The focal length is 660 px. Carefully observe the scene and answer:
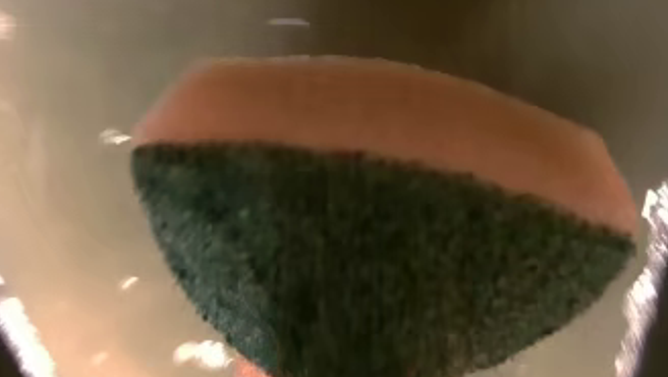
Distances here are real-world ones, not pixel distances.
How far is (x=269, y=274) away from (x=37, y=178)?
103 millimetres

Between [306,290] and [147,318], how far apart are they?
0.404 feet

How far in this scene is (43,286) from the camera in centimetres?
17.7

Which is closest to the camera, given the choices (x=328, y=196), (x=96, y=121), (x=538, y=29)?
(x=328, y=196)

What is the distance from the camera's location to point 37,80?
0.449 feet

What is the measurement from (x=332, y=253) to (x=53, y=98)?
9.5 centimetres

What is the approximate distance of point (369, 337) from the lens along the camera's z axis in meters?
0.072

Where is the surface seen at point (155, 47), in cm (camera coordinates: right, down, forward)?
(-3.5, -2.8, 12.9)

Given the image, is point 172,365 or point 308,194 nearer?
point 308,194

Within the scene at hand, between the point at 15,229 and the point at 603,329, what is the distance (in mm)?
149

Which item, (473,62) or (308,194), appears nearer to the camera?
(308,194)

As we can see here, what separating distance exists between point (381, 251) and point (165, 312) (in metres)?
0.124

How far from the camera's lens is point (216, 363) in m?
0.192

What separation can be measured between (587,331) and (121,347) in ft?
0.419

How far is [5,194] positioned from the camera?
15.7cm

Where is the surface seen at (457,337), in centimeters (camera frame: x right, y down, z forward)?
(1.4, 1.7, 7.4)

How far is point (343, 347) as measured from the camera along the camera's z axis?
0.072m

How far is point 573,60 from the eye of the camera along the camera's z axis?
12.2 centimetres

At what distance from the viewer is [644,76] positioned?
122 millimetres

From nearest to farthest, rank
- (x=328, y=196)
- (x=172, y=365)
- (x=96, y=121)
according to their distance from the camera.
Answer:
(x=328, y=196)
(x=96, y=121)
(x=172, y=365)

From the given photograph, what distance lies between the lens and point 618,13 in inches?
4.55

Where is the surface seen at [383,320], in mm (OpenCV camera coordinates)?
(5, 14, 72)
